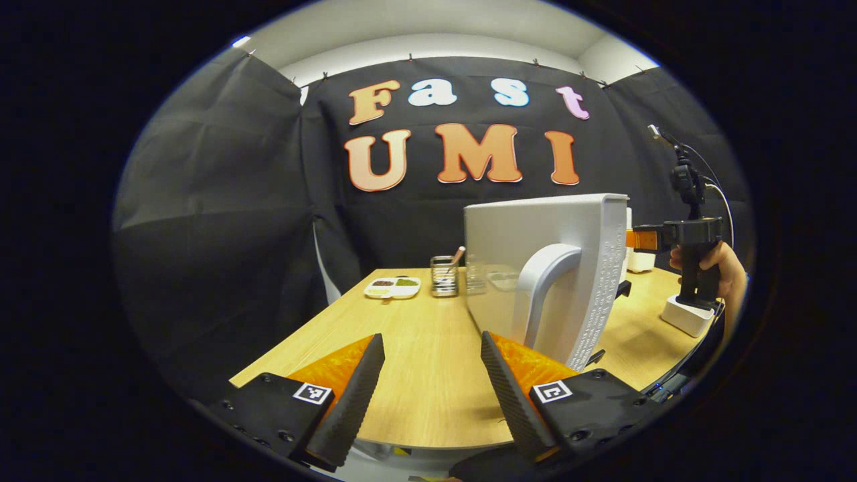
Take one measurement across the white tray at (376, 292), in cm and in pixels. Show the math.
Physical span ~ 16.7 cm
Edge pixels: (365, 288), (419, 288)
Span in the image = 419 - 365 = 54 px
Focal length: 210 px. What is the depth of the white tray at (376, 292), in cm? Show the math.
Distance from the camera = focal length * physical span / span in the image = 210 * 16.7 / 54 = 64.9 cm
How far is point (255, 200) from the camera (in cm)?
58.6
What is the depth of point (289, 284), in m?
0.771
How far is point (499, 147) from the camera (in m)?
0.804
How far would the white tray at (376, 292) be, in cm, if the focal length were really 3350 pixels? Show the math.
Distance from the camera = focal length * physical span / span in the image = 3350 * 16.7 / 54 = 1036.0 cm
